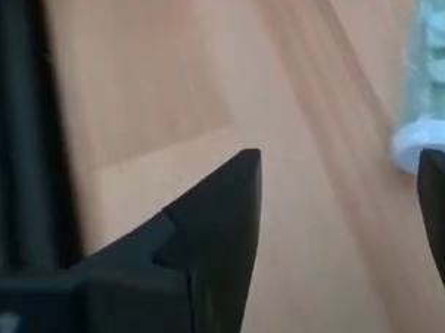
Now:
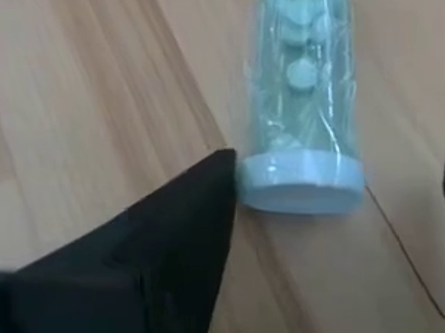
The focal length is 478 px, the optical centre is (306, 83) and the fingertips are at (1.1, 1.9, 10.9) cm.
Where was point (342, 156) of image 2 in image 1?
out of view
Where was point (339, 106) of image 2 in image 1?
out of view
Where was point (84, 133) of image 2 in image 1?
[280, 97]
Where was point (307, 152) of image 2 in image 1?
out of view
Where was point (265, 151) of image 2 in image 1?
[419, 119]
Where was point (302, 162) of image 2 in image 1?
out of view
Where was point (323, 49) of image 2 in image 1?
out of view
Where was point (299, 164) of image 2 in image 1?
out of view
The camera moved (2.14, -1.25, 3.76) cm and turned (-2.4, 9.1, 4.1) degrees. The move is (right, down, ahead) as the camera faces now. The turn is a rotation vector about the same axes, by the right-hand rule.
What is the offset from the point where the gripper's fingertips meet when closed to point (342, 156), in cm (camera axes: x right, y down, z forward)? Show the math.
Match in image 1: out of view, so can't triangulate
Estimated depth ≈ 9.4 cm
Right of the camera = (x - centre x) * depth / focal length = (342 - 306) * 9.4 / 478 = 0.7 cm
Down from the camera = (y - centre y) * depth / focal length = (156 - 83) * 9.4 / 478 = 1.4 cm
Offset = (right, down, depth) - fingertips = (0.7, 1.4, 9.4) - (1.1, 1.9, 10.9) = (-0.4, -0.5, -1.5) cm
Between the fingers? yes
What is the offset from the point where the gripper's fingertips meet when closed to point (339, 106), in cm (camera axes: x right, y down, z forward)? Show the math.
Match in image 1: out of view, so can't triangulate
Estimated depth ≈ 10.2 cm
Right of the camera = (x - centre x) * depth / focal length = (339 - 306) * 10.2 / 478 = 0.7 cm
Down from the camera = (y - centre y) * depth / focal length = (106 - 83) * 10.2 / 478 = 0.5 cm
Offset = (right, down, depth) - fingertips = (0.7, 0.5, 10.2) - (1.1, 1.9, 10.9) = (-0.4, -1.4, -0.7) cm
Between the fingers? maybe
